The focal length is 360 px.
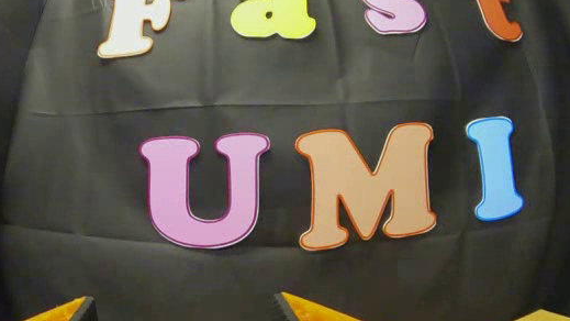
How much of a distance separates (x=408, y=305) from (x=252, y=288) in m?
0.38

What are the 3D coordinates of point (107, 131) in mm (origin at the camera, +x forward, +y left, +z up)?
(804, 453, 81)

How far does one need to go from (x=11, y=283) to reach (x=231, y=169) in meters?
0.70

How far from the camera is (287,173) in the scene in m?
0.78

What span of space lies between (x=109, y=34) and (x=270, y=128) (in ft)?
1.97

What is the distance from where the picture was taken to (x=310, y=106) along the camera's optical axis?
2.695 feet

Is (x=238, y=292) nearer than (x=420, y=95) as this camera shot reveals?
Yes

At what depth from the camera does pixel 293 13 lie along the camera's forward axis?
887 millimetres

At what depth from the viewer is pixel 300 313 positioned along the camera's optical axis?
14.5cm

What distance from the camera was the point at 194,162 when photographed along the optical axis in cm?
78.7

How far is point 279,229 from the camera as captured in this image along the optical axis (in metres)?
0.76

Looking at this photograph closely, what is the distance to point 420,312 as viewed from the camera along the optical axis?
735 mm

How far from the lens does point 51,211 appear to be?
0.74 metres

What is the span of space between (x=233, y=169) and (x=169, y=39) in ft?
1.53

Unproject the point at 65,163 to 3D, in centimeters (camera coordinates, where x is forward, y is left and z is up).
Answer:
(77.7, 56.7, -1.8)

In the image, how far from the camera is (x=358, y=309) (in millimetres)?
728

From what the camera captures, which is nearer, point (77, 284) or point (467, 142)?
point (77, 284)

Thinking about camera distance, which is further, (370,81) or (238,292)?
(370,81)

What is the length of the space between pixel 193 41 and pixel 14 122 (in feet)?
1.99

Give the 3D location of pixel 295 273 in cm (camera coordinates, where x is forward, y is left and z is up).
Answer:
(73.5, -3.6, -28.0)

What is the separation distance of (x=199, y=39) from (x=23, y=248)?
81.8 centimetres
